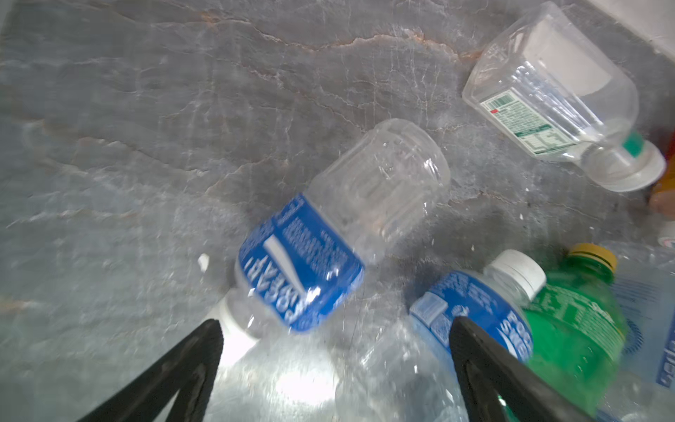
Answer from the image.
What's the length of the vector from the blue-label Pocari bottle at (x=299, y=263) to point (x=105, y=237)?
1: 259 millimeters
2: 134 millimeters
2: 134 millimeters
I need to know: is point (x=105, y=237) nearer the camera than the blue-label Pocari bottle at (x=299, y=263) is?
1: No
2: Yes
1: No
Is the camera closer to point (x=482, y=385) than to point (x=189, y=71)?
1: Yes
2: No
1: Yes
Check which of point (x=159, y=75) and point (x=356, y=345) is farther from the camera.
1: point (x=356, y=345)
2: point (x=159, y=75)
1: point (x=356, y=345)
